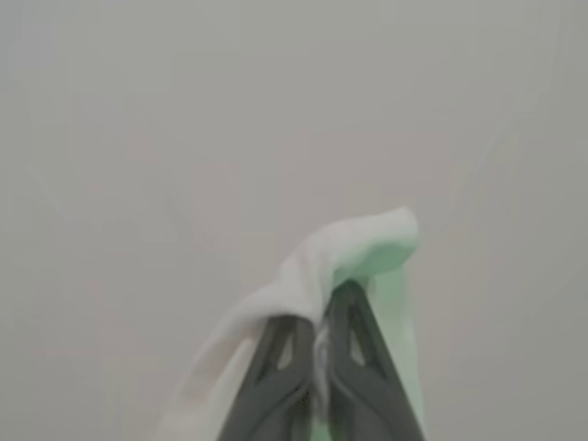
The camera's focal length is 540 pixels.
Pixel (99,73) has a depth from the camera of 38.0 cm.
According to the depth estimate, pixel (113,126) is 38.5 cm from the camera.
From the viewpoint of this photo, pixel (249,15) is 34.5 cm away.
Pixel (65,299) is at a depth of 42.7 cm.
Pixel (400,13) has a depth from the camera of 32.3 cm.
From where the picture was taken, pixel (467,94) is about 32.1 cm away.
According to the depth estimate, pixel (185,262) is 39.3 cm from the camera.
